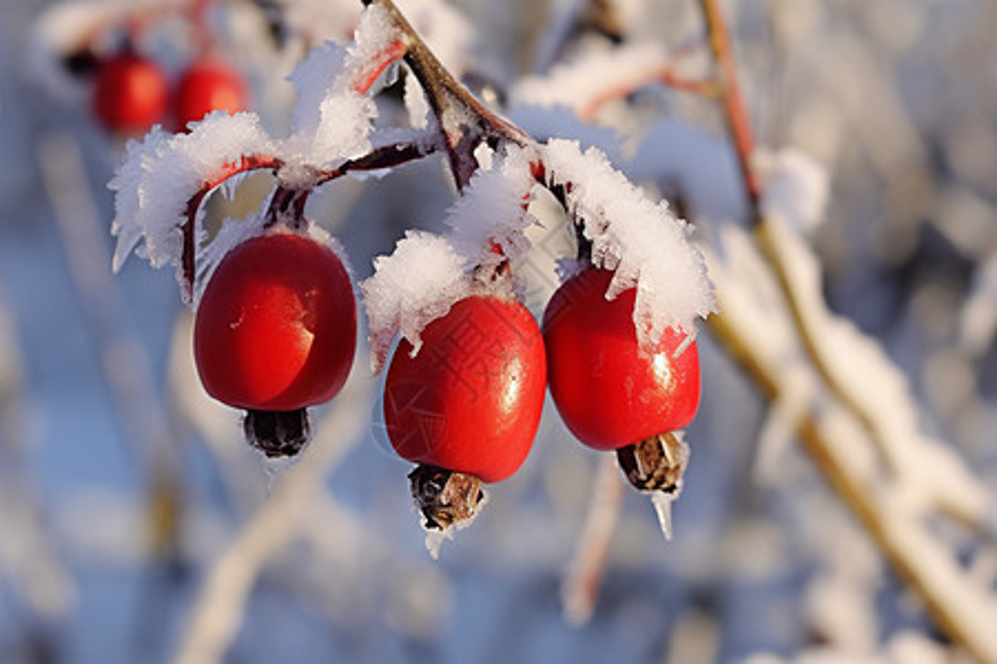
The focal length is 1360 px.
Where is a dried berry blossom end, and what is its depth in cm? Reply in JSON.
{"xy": [446, 496], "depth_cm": 10.9}
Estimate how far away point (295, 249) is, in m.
0.11
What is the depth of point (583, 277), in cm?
11.1
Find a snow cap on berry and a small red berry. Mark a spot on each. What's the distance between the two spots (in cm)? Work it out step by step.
Snow cap on berry: at (634, 242), depth ≈ 10.4 cm
Small red berry: at (614, 368), depth ≈ 10.9 cm
Gap across the image ≈ 1.0 cm
Depth gap = 10.9 − 10.4 = 0.5 cm
Total distance = √(gap across the image² + depth gap²) = √(1.0² + 0.5²) = 1.1 cm
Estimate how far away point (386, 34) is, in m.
0.11
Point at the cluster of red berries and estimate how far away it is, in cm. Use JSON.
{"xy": [448, 377], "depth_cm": 10.6}
